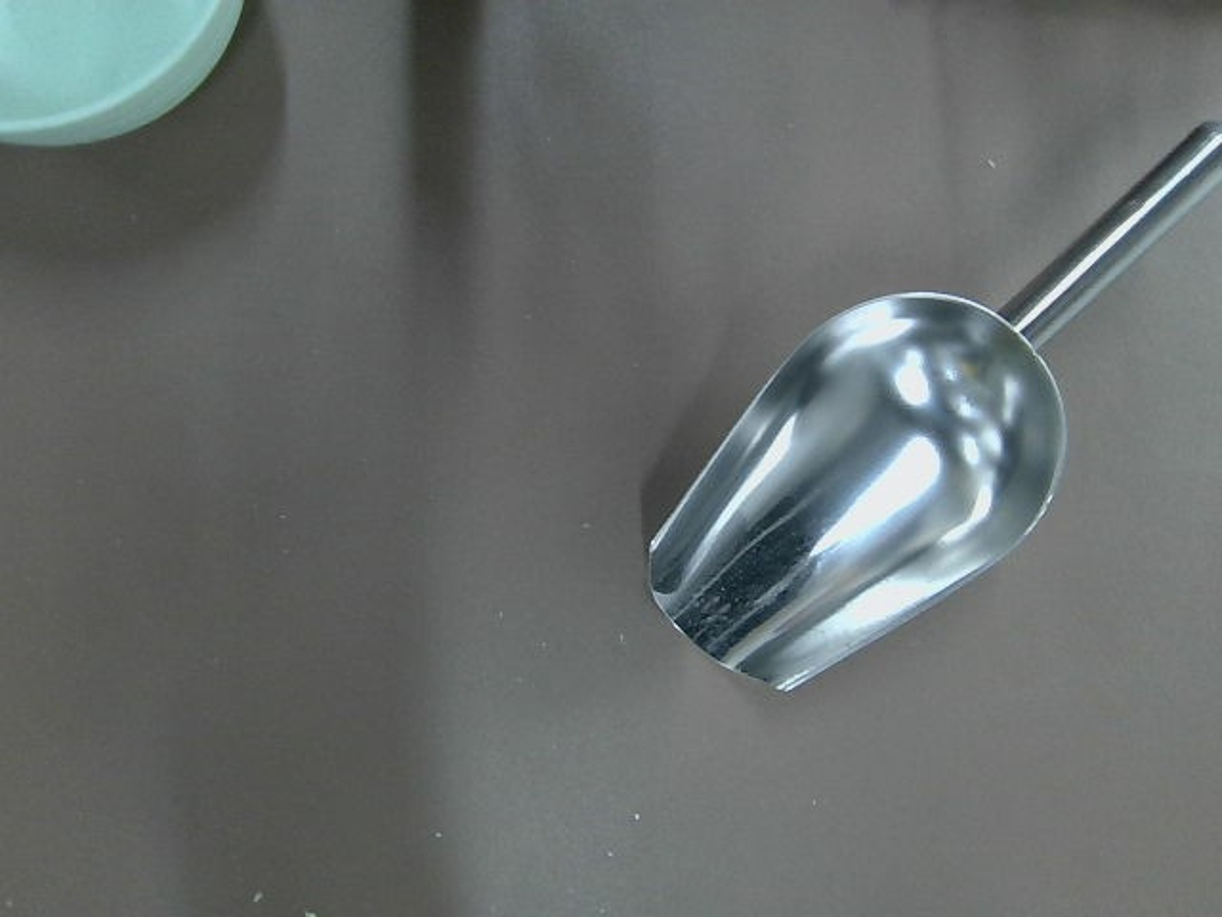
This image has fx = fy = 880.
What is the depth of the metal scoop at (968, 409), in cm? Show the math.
Real size ≈ 8.9 cm
Endpoints: (892, 294), (1040, 517)
Size in the image = √((1040 - 892)² + (517 - 294)²) = 268 px
Depth = focal length × real size / size in the image = 880 × 8.9 / 268 = 29.2 cm
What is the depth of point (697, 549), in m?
0.31
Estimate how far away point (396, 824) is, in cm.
31.0
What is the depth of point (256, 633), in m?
0.31
